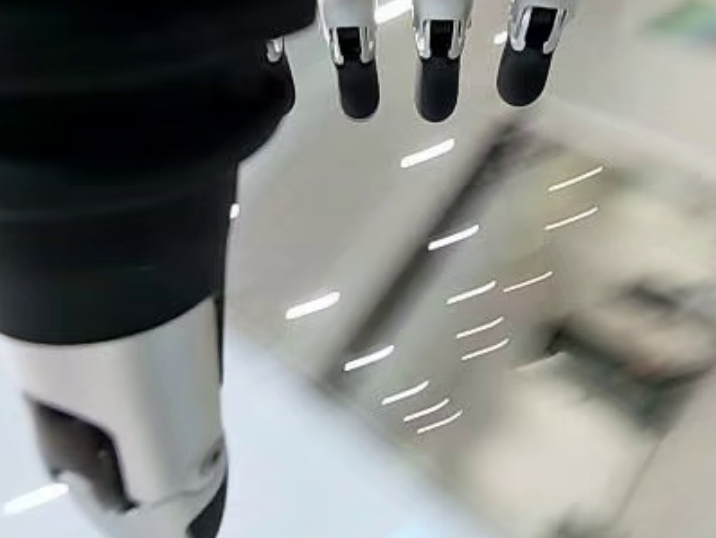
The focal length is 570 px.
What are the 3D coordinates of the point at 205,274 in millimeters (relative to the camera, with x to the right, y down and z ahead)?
(-17, 1, 66)

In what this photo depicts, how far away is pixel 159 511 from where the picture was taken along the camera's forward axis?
0.262 ft

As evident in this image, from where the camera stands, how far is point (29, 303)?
0.06m

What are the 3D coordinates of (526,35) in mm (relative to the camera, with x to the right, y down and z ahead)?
(52, -72, 169)

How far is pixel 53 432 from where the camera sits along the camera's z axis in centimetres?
7.1

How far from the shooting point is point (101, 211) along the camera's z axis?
53mm

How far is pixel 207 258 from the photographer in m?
0.07

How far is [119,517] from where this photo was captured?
7.9 cm

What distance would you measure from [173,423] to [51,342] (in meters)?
0.02

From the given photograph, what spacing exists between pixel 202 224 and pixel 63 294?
15mm

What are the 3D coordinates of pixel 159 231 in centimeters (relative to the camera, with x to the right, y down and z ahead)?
(-2.0, -0.4, 5.8)

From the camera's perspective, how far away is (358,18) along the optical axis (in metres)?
0.17

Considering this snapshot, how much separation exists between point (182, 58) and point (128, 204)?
14mm

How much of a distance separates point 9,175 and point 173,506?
51 mm

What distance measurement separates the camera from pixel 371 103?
0.21m

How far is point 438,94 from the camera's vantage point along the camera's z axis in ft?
0.70
